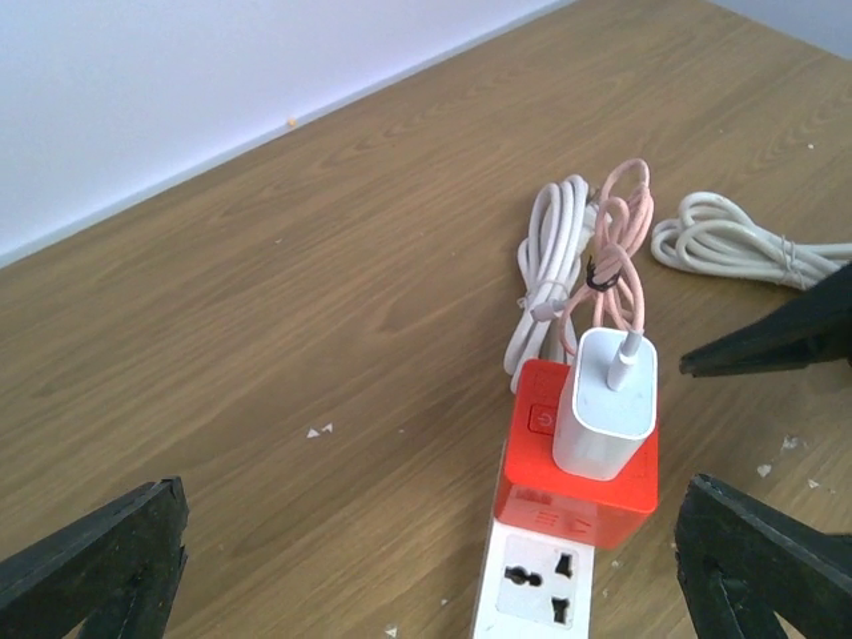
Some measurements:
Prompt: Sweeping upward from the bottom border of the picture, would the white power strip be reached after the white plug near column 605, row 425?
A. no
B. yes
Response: A. no

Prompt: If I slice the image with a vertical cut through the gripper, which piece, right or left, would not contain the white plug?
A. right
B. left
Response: B. left

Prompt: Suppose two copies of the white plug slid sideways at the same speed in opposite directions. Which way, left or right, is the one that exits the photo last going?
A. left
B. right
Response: A. left

